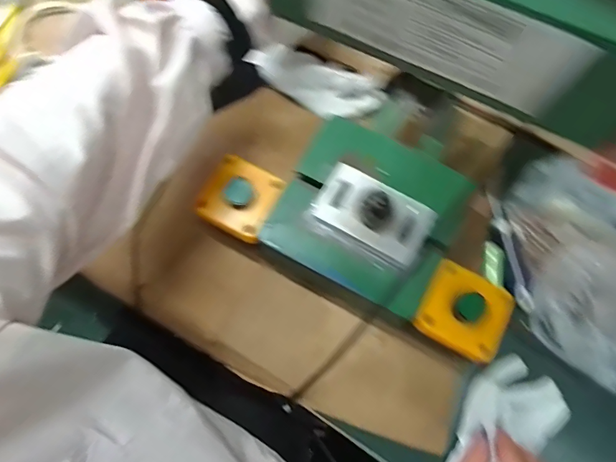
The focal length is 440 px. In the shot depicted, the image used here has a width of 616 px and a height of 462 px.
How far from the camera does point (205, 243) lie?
0.453 m

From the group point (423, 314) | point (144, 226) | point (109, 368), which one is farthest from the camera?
point (144, 226)

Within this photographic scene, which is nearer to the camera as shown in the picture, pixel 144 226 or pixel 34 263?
pixel 34 263

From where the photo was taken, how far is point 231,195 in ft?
1.351

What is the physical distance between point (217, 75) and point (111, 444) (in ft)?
0.913

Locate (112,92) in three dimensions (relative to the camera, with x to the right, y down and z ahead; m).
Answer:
(-0.130, -0.092, 0.288)

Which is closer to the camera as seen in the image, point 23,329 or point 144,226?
point 23,329

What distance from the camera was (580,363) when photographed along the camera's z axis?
0.402m

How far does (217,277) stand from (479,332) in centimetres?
25.6

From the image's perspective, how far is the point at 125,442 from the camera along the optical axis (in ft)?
0.839

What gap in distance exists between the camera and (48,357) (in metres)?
0.234

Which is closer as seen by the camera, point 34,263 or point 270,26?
point 34,263

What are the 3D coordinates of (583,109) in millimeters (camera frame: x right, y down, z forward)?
(75, -33, 120)

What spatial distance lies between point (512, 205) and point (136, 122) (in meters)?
0.375

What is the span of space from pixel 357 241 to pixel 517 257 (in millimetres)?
170

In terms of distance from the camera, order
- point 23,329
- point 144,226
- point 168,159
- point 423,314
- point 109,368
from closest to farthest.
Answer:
point 23,329
point 109,368
point 168,159
point 423,314
point 144,226

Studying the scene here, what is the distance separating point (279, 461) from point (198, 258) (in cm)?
21.2

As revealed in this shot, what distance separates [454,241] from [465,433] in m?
0.178

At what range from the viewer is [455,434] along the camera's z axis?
405mm

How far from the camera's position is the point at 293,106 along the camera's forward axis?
50.4 centimetres

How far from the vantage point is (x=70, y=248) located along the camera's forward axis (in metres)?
0.292

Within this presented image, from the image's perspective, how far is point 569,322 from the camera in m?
0.420

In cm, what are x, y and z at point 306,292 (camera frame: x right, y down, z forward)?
(-0.2, 6.4, 45.1)
